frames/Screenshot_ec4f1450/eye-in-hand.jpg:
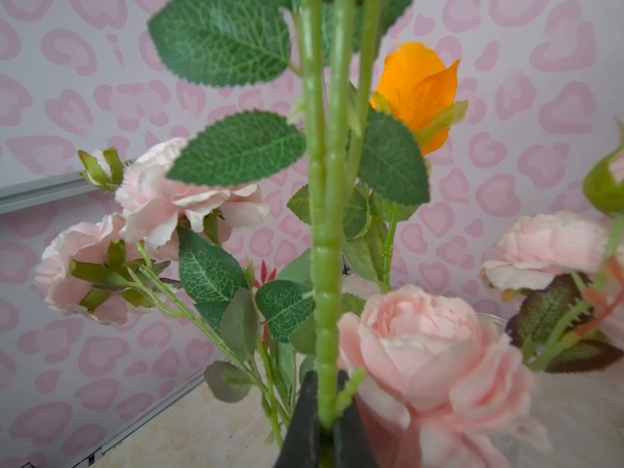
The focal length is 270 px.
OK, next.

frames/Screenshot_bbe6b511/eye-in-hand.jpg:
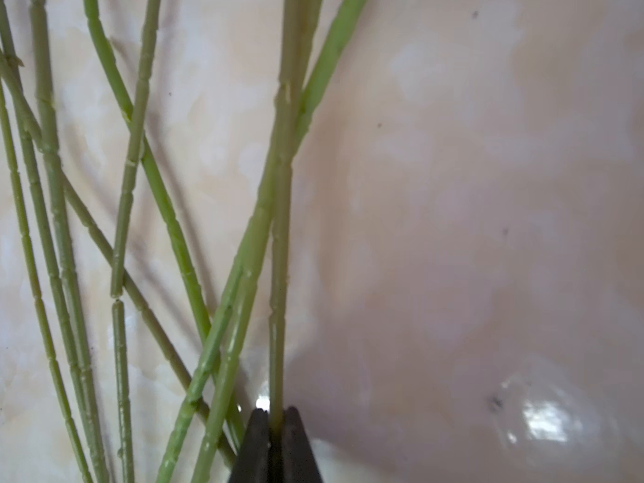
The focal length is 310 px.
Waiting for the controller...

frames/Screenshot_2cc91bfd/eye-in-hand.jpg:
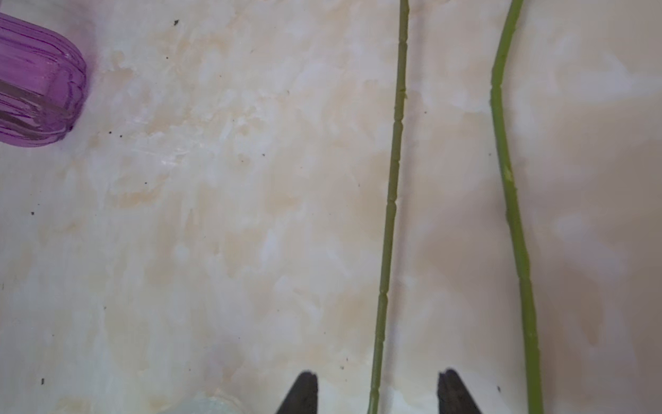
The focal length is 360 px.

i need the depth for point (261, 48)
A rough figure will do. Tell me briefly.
233mm or so.
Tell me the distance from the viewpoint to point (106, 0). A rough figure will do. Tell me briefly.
Approximately 377mm.
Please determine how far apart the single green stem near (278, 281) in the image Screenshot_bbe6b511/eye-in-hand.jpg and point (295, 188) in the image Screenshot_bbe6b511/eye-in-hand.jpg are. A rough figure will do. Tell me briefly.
~26mm
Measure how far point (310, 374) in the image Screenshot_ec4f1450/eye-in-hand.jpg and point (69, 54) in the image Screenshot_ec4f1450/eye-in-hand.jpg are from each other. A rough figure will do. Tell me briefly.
Around 557mm.
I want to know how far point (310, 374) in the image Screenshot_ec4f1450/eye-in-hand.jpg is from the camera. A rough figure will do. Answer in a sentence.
I'd estimate 91mm.
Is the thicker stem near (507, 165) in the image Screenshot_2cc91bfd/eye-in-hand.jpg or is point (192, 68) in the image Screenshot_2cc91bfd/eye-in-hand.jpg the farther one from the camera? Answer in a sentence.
Point (192, 68) in the image Screenshot_2cc91bfd/eye-in-hand.jpg is the farther one.
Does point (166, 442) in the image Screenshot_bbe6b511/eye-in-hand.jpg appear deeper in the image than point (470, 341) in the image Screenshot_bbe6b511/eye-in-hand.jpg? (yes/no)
Yes
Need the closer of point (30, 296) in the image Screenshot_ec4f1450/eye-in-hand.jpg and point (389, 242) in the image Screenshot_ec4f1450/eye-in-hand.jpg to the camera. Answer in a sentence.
Pretty sure it's point (389, 242) in the image Screenshot_ec4f1450/eye-in-hand.jpg.
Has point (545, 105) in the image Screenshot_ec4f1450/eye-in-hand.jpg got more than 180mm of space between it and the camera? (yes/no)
Yes
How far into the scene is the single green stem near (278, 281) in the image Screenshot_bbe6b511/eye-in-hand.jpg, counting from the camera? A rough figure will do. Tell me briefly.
Around 88mm.
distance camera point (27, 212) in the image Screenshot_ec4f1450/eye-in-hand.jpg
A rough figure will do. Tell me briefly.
409mm.
